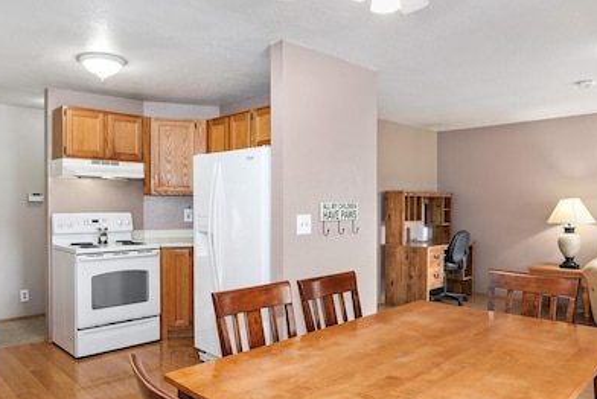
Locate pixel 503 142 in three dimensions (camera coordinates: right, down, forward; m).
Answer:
(2.72, -0.76, 6.19)

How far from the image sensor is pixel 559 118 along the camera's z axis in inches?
224

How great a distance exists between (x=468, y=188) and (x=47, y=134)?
533 cm

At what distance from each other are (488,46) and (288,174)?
62.6 inches

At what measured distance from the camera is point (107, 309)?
144 inches

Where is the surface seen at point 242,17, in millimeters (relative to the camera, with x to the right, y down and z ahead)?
(-313, -1005, 2490)

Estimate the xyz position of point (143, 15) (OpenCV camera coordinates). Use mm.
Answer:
(-854, -1008, 2448)

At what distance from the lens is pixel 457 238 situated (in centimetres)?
557

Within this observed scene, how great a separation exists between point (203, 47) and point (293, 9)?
830 millimetres

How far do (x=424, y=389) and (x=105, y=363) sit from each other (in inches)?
116

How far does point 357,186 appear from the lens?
3385mm

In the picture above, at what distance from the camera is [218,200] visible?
331 centimetres

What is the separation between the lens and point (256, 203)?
2997 millimetres

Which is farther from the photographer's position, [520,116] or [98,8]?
[520,116]

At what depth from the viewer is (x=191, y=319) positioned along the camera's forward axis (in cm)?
417

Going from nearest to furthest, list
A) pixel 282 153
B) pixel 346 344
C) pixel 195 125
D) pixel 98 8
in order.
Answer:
1. pixel 346 344
2. pixel 98 8
3. pixel 282 153
4. pixel 195 125

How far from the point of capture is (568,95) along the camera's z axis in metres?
4.54

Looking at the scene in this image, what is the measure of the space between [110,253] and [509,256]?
4.97 meters

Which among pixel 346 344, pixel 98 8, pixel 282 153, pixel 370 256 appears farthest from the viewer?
pixel 370 256

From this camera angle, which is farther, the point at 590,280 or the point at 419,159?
the point at 419,159

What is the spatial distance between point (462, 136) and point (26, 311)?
5996 millimetres

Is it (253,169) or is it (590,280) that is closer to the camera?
(253,169)

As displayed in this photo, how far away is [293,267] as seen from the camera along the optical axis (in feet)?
9.60
